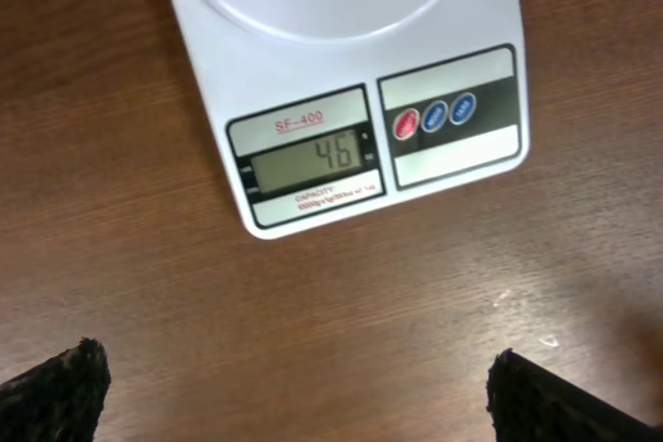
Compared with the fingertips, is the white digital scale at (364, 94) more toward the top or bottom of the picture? Top
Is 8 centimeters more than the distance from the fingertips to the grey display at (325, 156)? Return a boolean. False
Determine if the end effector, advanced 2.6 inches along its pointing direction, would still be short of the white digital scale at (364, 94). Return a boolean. True
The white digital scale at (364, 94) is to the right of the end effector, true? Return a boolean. True
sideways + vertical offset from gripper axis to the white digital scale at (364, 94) Right by 2.8 centimeters / up by 4.4 centimeters
